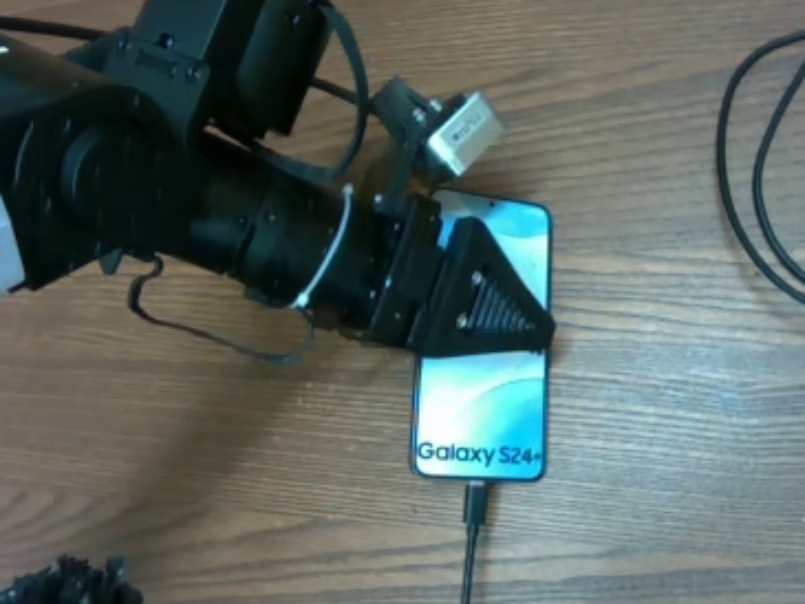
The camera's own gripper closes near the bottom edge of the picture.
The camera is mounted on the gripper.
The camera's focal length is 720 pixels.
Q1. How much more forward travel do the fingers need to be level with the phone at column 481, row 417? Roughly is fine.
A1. 28 cm.

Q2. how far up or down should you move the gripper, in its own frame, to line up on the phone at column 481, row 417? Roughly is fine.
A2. Down 14 cm.

